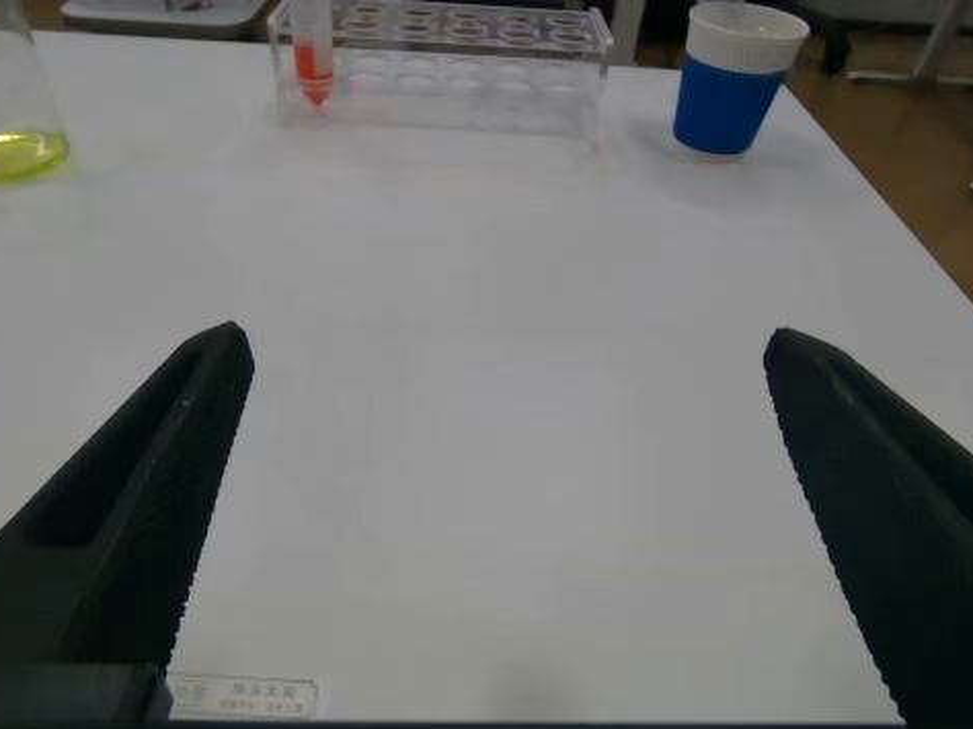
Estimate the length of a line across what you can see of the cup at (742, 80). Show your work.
Actual size ≈ 6.6 cm
Endpoints: (683, 71), (781, 86)
Size in pixels = sqrt((781 - 683)^2 + (86 - 71)^2) = 99 px
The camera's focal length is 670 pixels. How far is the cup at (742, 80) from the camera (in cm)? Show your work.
Depth = focal length * actual size / size in pixels = 670 * 6.6 / 99 = 44.7 cm
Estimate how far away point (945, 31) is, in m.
2.546
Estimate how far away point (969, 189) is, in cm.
205.2
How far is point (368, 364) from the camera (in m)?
0.323
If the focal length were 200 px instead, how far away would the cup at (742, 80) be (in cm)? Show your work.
Depth = focal length * actual size / size in pixels = 200 * 6.6 / 99 = 13.3 cm
